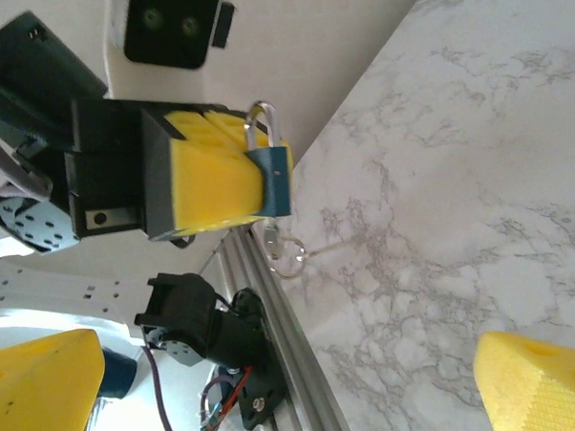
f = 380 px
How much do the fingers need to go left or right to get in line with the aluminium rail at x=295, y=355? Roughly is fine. 8 millimetres to the right
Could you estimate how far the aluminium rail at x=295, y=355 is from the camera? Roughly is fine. 420 millimetres
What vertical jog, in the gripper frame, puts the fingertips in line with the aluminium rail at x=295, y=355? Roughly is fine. 257 millimetres down
